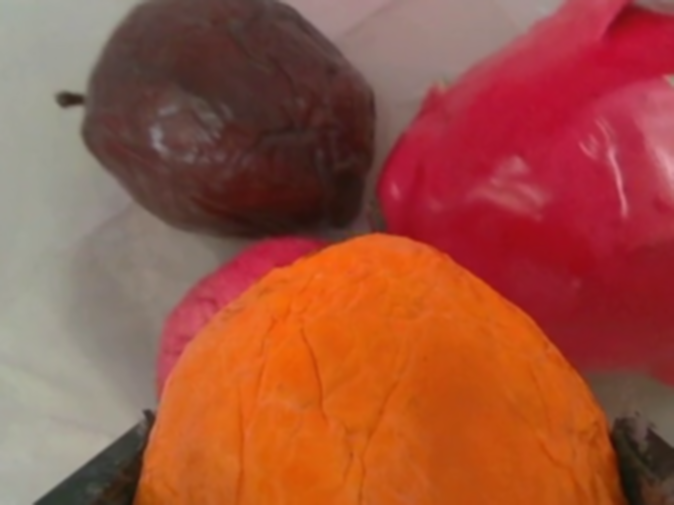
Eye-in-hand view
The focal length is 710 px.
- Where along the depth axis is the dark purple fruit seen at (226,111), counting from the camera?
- Estimated at 0.182 m.
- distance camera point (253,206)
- Looks like 0.192 m.
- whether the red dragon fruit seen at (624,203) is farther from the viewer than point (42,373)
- no
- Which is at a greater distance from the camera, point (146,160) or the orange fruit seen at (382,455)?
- That would be point (146,160).
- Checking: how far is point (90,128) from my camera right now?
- Point (90,128) sits about 0.194 m away.
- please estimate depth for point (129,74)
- The depth is 0.187 m.
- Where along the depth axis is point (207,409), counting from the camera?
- It's about 0.077 m away.
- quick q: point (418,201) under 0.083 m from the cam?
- no
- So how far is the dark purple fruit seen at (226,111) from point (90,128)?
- Roughly 0.040 m in a straight line.
